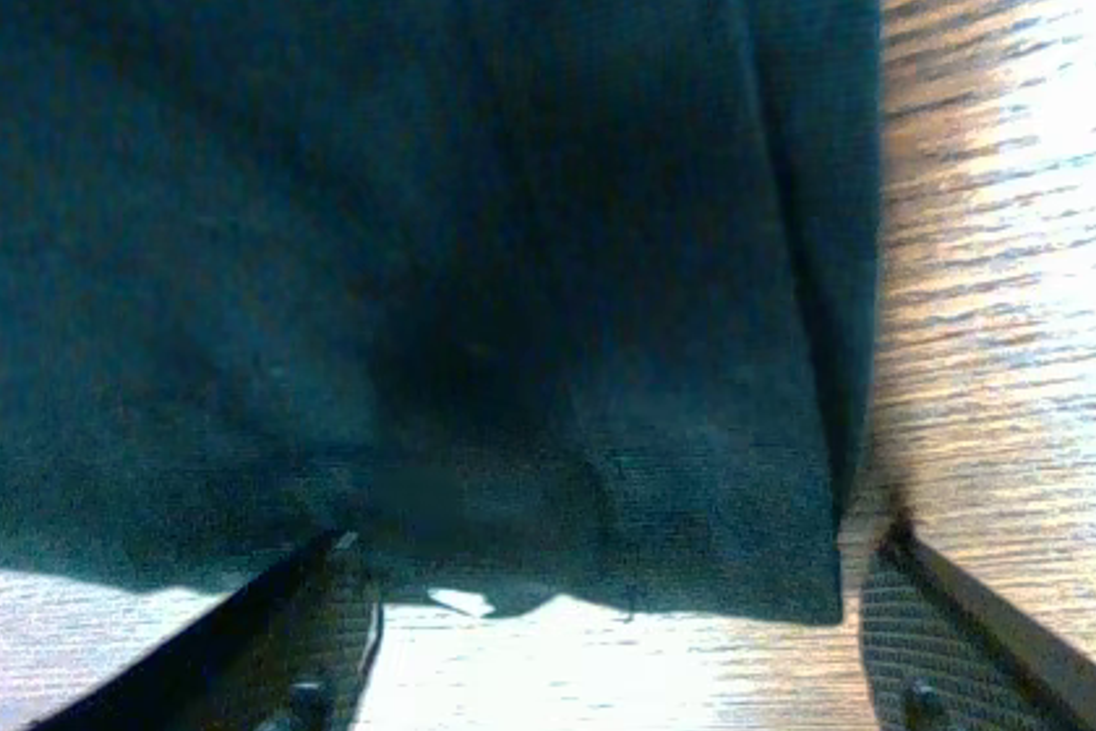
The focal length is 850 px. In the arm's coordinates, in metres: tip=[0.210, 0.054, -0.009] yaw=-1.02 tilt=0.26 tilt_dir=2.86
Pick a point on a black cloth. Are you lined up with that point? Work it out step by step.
Black cloth: at (337, 110)
Spot straight below the gripper: (614, 577)
Error right in the image ≈ -0.025 m
Error up in the image ≈ 0.053 m
Image right, in the arm's axes = (cos(yaw), sin(yaw)) = (cos(-1.02), sin(-1.02)) = (0.523, -0.852)
Image up, in the arm's axes = (-sin(yaw), cos(yaw)) = (0.852, 0.523)
Move = error right × image right + error up × image up = -0.025 × (0.523, -0.852) + 0.053 × (0.852, 0.523) = (0.032, 0.049) m
Target = tip + move = (0.210, 0.054) + (0.032, 0.049) = (0.242, 0.103) m
Length of the move = √(0.032² + 0.049²) = 0.059 m
Lined up (within 0.02 m)? 0.059 ≥ 0.02, so no
